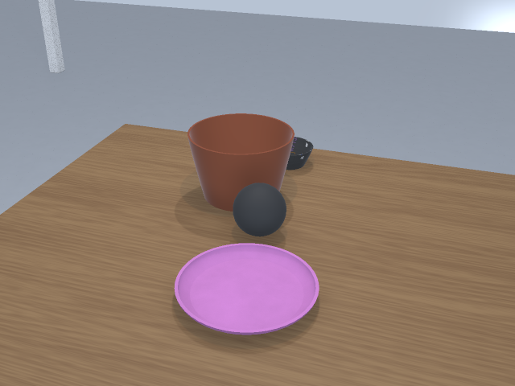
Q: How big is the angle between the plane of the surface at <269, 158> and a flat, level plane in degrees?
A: About 81 deg
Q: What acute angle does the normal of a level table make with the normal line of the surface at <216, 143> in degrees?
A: About 79 deg
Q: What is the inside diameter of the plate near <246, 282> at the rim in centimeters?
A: About 14.7 cm
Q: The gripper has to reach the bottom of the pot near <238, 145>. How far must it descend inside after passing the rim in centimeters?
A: About 9.1 cm
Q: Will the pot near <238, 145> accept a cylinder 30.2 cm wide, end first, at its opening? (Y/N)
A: N
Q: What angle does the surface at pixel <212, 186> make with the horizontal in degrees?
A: About 77 deg
